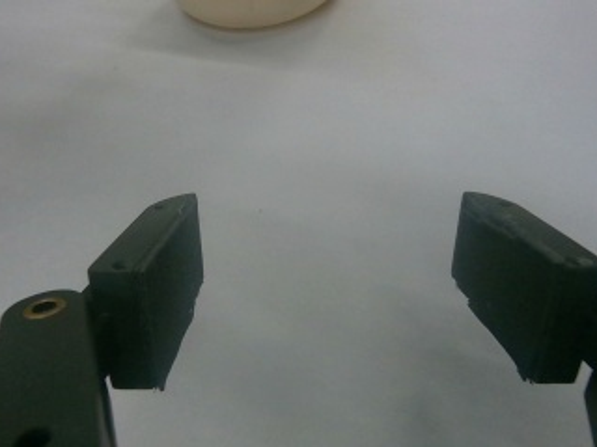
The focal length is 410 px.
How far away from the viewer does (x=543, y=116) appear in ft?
0.544

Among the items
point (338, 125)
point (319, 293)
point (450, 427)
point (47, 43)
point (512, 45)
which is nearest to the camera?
point (450, 427)

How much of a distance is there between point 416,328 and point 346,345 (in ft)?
0.071

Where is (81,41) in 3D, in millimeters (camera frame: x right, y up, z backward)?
(-123, 103, -228)

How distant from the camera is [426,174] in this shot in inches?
6.04

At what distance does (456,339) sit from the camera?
0.117 metres

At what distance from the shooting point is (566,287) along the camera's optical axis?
7.0cm

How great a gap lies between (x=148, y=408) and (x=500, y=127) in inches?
6.39

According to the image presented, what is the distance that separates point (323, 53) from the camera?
7.99 inches

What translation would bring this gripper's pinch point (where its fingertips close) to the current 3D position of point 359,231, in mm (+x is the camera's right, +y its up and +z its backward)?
(12, 4, -29)

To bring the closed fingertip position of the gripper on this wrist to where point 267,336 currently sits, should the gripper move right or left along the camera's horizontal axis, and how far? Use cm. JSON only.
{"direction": "left", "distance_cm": 1.8}

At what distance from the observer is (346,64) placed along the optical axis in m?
0.196

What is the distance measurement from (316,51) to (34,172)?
0.141 meters

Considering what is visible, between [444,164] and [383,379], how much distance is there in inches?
3.35

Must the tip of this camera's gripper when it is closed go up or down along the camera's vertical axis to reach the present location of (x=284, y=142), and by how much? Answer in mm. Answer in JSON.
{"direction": "up", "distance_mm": 40}

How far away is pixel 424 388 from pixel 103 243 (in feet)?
0.385

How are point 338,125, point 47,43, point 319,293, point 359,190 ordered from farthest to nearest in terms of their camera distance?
point 47,43
point 338,125
point 359,190
point 319,293

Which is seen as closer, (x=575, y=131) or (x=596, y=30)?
(x=575, y=131)

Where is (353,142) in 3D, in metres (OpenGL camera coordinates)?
(0.023, 0.033, -0.166)

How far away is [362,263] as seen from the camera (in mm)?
134

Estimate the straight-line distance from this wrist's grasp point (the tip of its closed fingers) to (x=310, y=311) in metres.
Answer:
0.026

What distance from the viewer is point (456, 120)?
0.552 ft

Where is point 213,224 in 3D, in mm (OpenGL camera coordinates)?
(-31, 0, -148)

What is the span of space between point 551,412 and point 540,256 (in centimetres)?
5.8

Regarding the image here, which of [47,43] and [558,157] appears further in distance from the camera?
[47,43]

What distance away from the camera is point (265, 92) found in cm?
18.9

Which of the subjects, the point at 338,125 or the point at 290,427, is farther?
the point at 338,125
